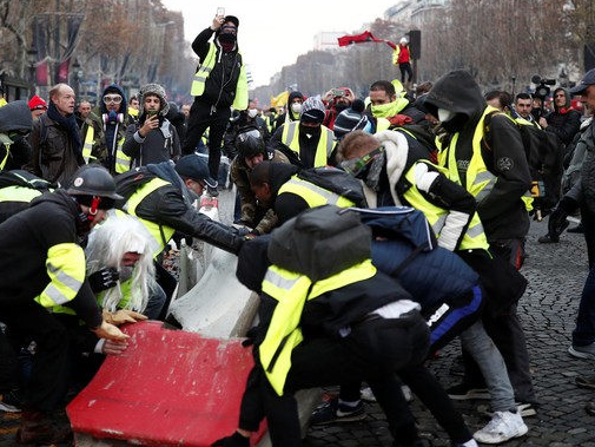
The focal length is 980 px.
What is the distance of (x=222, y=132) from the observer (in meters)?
10.2

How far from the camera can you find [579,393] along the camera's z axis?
6.14 metres

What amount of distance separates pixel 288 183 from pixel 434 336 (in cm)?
121

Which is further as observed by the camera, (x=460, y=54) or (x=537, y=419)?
(x=460, y=54)

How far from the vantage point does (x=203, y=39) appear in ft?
30.7

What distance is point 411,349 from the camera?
439 cm

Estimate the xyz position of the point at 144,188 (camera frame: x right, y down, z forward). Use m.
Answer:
(-0.96, -0.22, 6.06)

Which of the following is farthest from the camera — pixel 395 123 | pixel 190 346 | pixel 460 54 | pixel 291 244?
pixel 460 54

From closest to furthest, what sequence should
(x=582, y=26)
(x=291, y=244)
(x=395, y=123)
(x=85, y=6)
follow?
(x=291, y=244)
(x=395, y=123)
(x=582, y=26)
(x=85, y=6)

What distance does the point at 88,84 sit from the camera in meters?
71.1

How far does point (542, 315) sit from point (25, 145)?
4565mm

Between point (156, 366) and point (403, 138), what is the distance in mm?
1846

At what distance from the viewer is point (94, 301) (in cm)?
503

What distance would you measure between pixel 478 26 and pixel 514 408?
69.9 metres

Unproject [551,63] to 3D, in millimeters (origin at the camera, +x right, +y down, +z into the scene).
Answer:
(16214, -10219, 63225)

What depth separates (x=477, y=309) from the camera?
16.5 ft

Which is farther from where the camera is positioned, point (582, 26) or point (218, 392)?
point (582, 26)

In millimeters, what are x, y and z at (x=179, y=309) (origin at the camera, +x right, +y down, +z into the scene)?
(-758, 554, 6251)

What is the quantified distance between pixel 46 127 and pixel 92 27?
5372 centimetres

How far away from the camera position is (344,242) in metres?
4.31

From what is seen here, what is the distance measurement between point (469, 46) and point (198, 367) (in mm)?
73096

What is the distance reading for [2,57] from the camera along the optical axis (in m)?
58.0

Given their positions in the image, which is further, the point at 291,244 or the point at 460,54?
the point at 460,54
